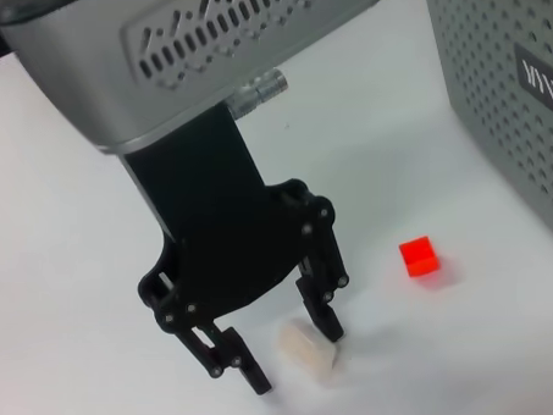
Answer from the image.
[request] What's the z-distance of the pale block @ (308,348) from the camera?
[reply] 14.4 inches.
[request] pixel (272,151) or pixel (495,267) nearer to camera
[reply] Pixel (495,267).
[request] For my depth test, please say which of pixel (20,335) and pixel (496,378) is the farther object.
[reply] Pixel (20,335).
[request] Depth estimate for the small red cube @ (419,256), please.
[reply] 14.5 inches.
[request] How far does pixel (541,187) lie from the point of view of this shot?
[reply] 13.5 inches.
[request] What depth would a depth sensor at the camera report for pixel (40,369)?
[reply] 16.6 inches.
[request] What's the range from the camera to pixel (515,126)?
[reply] 13.4 inches.
